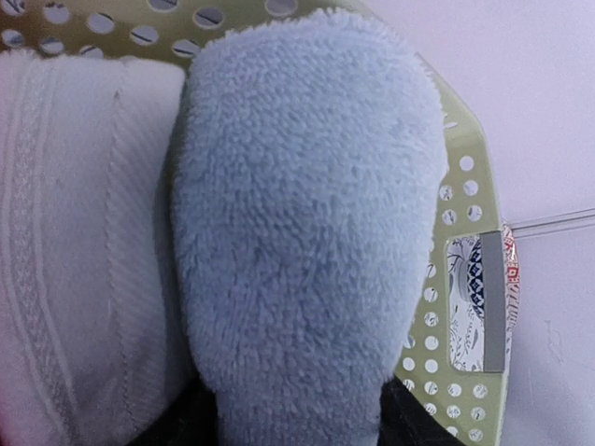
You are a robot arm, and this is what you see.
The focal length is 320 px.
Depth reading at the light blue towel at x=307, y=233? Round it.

around 2 in

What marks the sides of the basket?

Rows of small round holes

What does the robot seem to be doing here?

It seems to be handling a towel at a laundry basket, either putting it in or taking it out.

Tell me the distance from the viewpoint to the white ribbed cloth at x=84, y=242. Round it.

around 2 in

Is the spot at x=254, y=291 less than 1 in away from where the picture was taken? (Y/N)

N

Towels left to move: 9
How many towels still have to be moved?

There are 9 towels left to move.

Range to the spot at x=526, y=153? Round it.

around 11 in

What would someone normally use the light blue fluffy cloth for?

It is normally used for drying off hands, bodies or other wet things.

